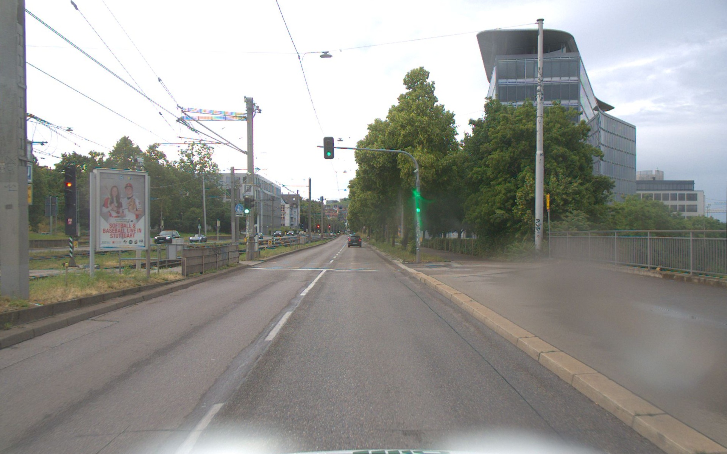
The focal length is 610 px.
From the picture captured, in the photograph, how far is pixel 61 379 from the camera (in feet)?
20.4

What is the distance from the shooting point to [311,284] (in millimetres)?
17931

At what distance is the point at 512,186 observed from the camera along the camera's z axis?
31784 millimetres

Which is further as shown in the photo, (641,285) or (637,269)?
(637,269)

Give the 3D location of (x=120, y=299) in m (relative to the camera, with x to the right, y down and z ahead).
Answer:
(-4.96, 1.44, 12.21)

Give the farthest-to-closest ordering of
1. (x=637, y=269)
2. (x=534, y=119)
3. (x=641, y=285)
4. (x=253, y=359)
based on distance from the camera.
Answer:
1. (x=534, y=119)
2. (x=637, y=269)
3. (x=641, y=285)
4. (x=253, y=359)

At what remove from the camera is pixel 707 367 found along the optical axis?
634 centimetres

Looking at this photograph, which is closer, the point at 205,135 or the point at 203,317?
the point at 203,317

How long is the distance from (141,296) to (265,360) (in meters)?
6.86

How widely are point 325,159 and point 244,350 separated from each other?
919 inches

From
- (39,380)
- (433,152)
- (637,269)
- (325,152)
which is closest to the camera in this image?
(39,380)

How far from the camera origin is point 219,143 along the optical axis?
32.1 meters

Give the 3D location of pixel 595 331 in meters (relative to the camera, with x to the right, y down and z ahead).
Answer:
(3.15, 1.44, 8.53)

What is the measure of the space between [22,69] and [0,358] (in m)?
4.90

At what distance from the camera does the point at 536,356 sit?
24.3 feet

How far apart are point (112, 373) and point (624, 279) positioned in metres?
14.7

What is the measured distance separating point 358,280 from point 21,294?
11.2m

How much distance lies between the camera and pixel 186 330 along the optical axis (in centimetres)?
914

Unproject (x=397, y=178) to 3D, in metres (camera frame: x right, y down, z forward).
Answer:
(1.91, -3.01, 42.57)

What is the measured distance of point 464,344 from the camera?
8.26 metres

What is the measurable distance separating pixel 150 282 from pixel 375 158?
23.3m

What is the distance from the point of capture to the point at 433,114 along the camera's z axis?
3946 centimetres

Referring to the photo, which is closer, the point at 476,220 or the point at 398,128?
the point at 476,220
